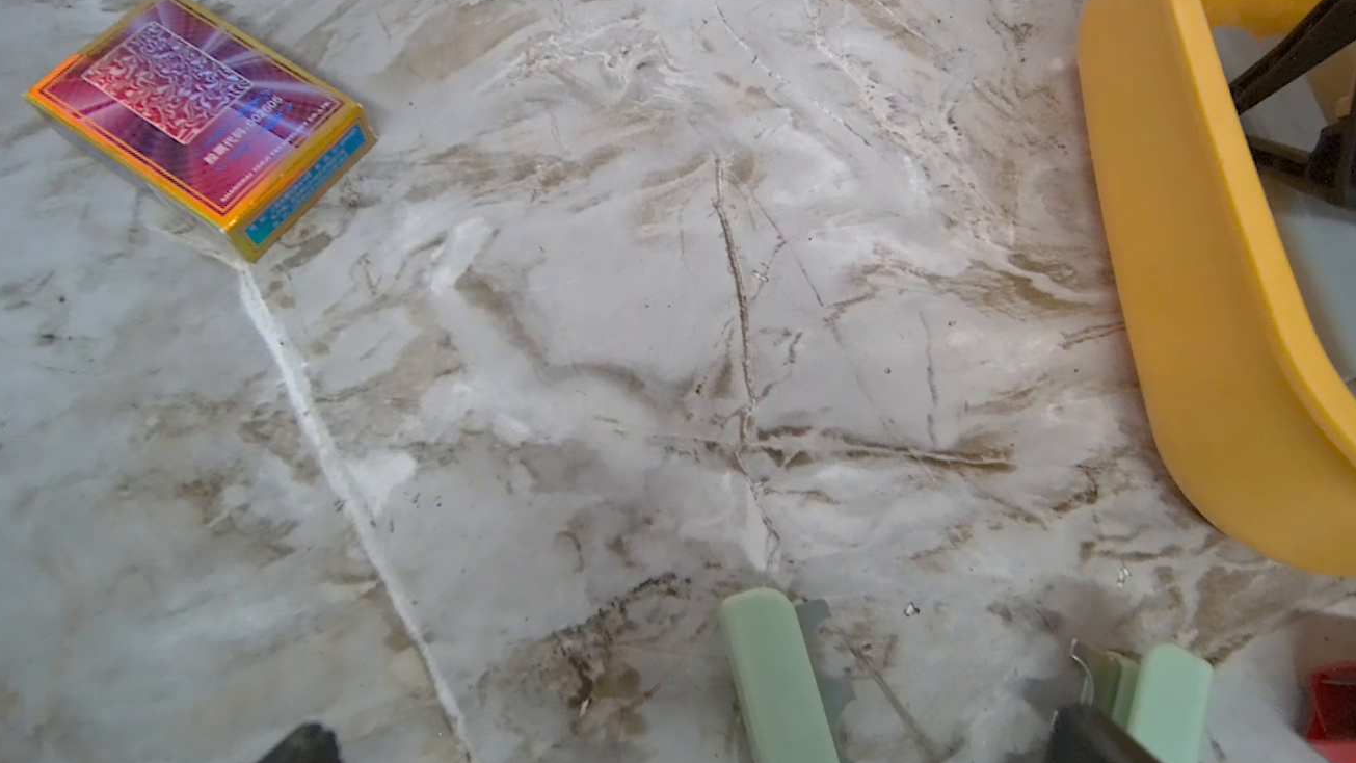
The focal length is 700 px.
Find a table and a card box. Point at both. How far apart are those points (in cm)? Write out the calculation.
Table: at (667, 251), depth ≈ 23.7 cm
Card box: at (201, 113), depth ≈ 22.5 cm
Offset across the image ≈ 15.5 cm
Depth offset = 23.7 - 22.5 = 1.2 cm
Straight-line distance = sqrt(offset across the image^2 + depth offset^2) = sqrt(15.5^2 + 1.2^2) = 15.5 cm
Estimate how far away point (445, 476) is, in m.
0.202
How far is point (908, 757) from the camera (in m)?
0.180
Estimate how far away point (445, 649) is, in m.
0.184
